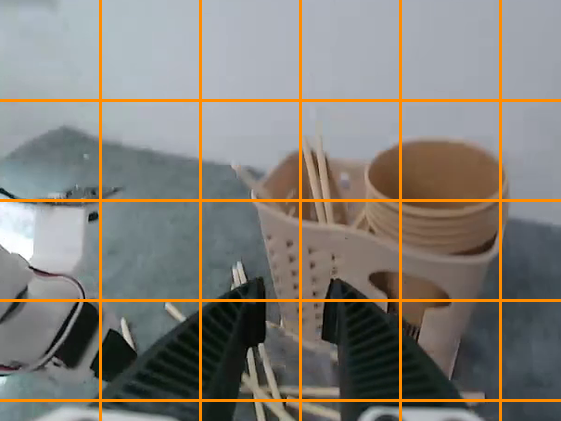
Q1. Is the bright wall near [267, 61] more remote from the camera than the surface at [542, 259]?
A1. Yes.

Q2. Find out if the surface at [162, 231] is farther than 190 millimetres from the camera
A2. Yes.

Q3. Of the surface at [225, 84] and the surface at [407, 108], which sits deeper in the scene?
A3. surface at [225, 84]

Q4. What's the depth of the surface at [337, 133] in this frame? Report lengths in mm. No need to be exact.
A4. 482

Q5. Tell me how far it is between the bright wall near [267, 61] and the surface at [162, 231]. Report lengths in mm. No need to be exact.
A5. 223

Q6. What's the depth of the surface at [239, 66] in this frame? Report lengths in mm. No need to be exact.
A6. 485

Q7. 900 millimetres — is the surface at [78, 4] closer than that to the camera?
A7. Yes.

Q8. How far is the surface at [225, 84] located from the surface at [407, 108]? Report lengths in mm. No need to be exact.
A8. 218

